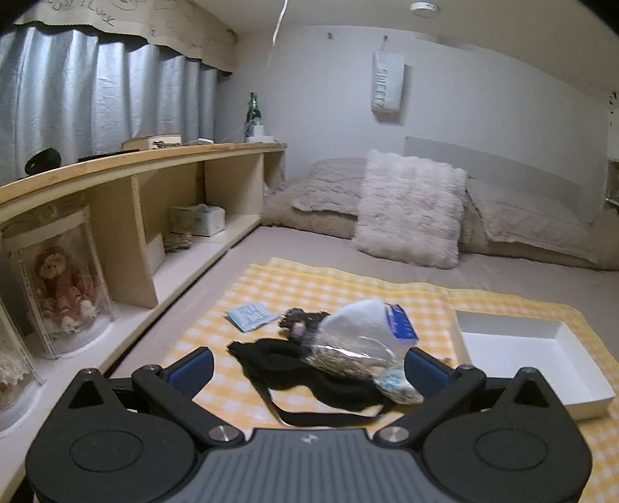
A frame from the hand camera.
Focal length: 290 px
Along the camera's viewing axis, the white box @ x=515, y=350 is 49.1 cm out.
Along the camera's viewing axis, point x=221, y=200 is 111.8 cm out.
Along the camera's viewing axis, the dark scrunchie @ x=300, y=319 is 49.4 cm out.
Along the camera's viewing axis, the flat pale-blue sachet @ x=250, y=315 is 54.7 cm out.
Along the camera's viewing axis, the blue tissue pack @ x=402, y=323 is 50.5 cm out.
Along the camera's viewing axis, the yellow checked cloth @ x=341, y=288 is 71.4 cm out.
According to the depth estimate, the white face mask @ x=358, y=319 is 46.9 cm from the camera.
